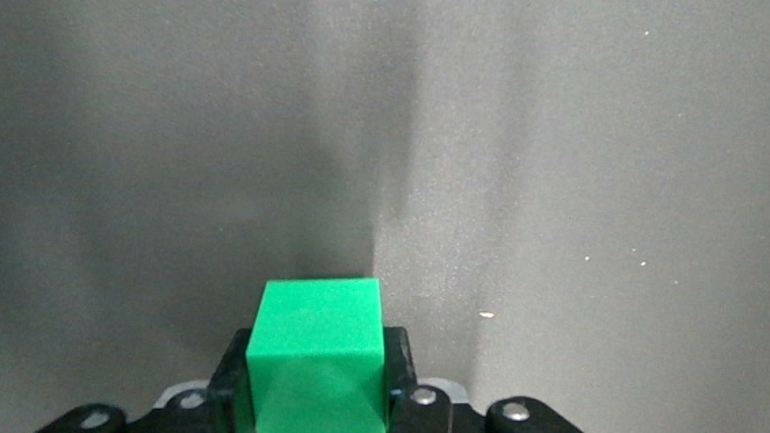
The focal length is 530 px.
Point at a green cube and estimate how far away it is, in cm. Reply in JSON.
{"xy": [317, 367], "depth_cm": 13.6}
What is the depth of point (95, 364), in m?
0.180
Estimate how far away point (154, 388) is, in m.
0.186
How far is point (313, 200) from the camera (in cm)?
16.9
